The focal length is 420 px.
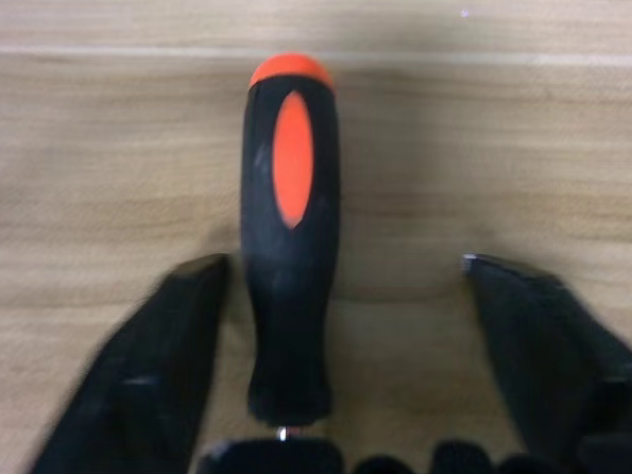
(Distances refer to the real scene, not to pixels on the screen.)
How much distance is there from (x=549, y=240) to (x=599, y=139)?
3.7 cm

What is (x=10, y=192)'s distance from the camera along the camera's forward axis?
0.382 ft

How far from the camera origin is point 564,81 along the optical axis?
0.420 ft

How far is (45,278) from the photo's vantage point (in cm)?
10.9

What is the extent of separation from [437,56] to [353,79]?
0.028m

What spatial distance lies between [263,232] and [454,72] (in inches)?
3.24

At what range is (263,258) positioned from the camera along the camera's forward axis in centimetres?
9.2

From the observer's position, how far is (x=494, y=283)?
0.090 metres

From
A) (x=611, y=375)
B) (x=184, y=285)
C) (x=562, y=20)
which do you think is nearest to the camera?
(x=611, y=375)

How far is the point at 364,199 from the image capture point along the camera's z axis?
0.379 ft

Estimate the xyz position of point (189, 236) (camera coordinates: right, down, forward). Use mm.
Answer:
(-34, 0, 113)

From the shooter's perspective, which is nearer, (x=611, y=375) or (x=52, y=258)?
(x=611, y=375)

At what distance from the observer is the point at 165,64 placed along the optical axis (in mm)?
130

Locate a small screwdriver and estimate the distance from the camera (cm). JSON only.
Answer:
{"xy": [289, 242], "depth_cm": 9.1}

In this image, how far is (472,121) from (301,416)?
0.309 feet

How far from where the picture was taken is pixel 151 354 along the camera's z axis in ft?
0.217

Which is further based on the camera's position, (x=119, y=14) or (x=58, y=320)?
(x=119, y=14)

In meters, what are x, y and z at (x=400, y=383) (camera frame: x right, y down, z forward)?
(0.020, 0.035, 0.100)
